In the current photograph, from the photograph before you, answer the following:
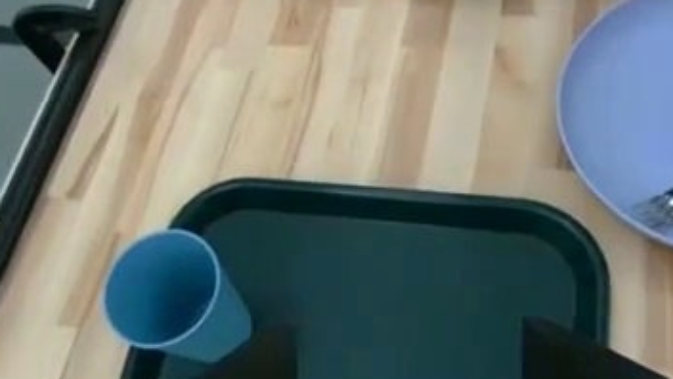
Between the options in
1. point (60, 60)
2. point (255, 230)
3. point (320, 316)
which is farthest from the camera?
point (60, 60)

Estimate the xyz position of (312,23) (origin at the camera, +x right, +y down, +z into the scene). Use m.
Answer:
(-0.023, -0.163, 0.629)

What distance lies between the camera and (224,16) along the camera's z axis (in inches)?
25.96

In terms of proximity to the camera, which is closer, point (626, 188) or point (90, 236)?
point (626, 188)

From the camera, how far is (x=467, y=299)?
18.47 inches

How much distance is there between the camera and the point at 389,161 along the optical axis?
53.9 cm

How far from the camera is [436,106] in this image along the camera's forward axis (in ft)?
1.821

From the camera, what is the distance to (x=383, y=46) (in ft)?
1.965

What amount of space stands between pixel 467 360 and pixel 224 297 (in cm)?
18.4

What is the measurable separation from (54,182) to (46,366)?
18.1 centimetres

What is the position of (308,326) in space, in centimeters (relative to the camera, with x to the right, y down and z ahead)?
(-2.2, 10.9, 48.5)

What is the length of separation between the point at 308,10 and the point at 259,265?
27.3 cm

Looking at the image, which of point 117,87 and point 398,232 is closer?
point 398,232

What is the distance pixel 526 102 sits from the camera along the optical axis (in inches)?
21.19

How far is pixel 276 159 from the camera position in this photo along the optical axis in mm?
564

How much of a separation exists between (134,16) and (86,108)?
0.120 metres

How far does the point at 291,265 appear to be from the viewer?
0.512 meters

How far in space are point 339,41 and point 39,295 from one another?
0.363 metres

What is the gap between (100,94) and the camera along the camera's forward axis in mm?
643

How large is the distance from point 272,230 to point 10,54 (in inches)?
72.89

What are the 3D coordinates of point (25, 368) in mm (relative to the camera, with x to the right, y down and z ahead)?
(-264, 152, 518)

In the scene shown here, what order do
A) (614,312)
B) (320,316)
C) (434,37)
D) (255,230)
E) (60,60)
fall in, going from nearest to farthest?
(614,312), (320,316), (255,230), (434,37), (60,60)

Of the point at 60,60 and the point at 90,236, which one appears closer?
the point at 90,236
